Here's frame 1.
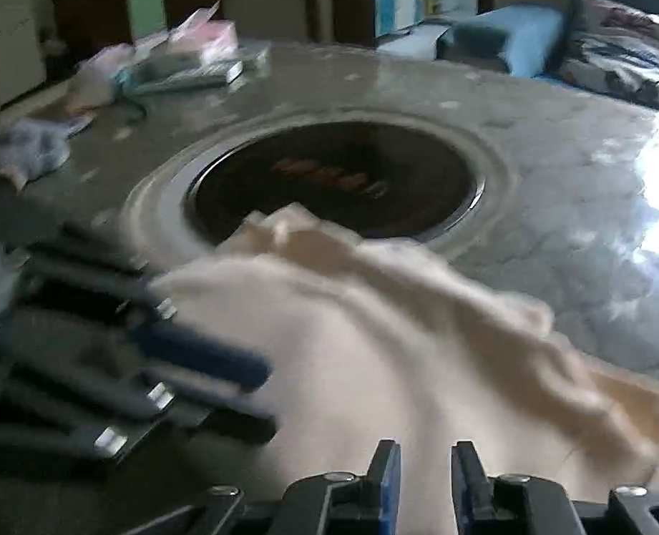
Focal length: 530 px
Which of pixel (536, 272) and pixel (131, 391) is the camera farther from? pixel (536, 272)
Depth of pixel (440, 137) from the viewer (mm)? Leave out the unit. 475
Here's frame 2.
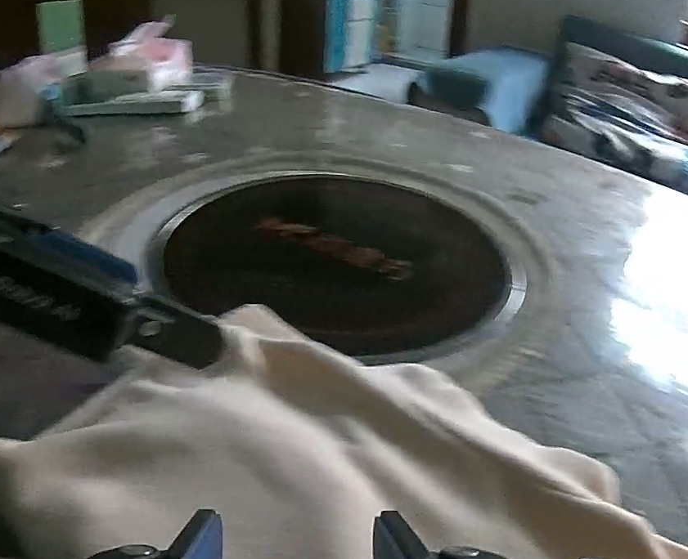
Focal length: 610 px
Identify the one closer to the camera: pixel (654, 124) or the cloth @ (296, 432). cloth @ (296, 432)
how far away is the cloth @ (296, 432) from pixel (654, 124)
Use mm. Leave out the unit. 1791
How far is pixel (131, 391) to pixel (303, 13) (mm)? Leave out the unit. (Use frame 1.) 2796
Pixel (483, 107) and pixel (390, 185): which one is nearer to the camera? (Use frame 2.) pixel (390, 185)
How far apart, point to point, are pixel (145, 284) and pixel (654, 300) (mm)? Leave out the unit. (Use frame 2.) 328
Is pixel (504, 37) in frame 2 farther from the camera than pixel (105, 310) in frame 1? Yes.
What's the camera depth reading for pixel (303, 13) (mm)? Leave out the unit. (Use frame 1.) 2586
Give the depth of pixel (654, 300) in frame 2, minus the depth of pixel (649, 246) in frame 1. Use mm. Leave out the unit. 54
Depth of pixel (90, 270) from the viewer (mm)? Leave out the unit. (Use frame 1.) 198
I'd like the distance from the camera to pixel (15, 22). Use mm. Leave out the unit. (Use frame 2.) 3382
